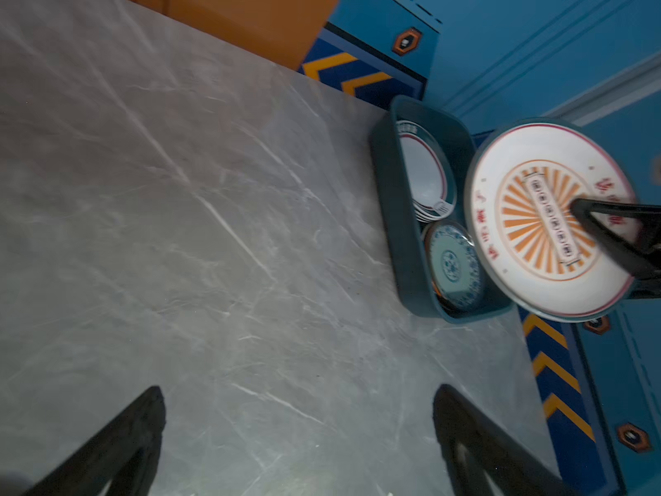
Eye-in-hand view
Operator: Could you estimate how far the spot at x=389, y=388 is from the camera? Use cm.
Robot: Around 40.8 centimeters.
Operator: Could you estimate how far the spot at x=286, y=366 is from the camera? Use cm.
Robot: Around 32.2 centimeters.
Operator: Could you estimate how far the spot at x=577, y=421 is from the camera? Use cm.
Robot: Around 65.3 centimeters.
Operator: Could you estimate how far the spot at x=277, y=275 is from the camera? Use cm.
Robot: Around 34.2 centimeters.
